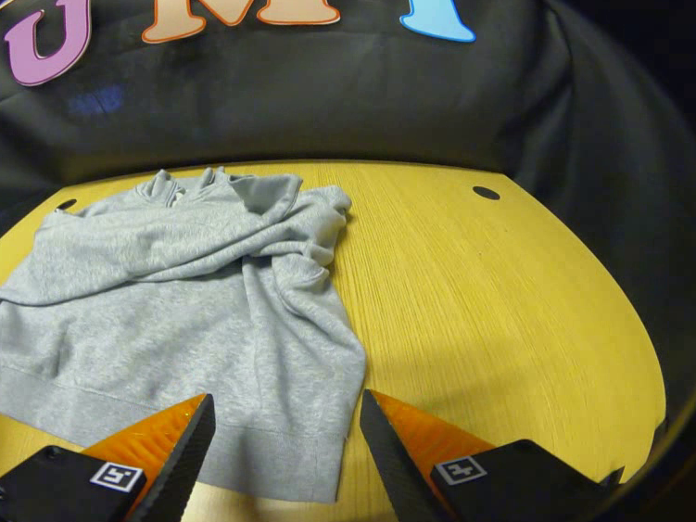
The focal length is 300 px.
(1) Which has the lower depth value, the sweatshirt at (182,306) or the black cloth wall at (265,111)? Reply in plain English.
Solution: Between the sweatshirt at (182,306) and the black cloth wall at (265,111), the one that comes first in depth is the sweatshirt.
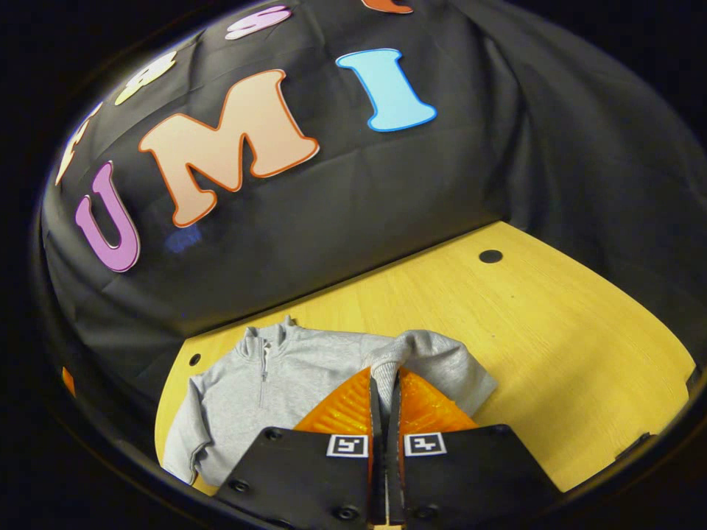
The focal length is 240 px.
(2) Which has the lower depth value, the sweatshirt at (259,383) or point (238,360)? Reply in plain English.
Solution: Between the sweatshirt at (259,383) and point (238,360), the one that comes first in depth is the sweatshirt at (259,383).
